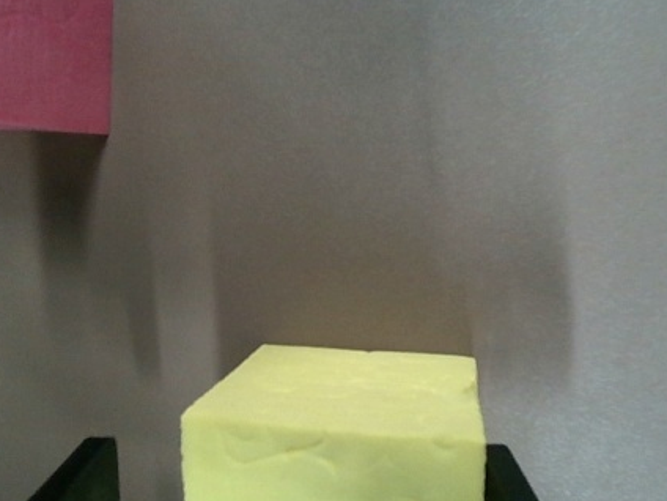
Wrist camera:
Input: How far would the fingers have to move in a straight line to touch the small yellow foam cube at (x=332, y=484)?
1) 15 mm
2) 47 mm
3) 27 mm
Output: 2
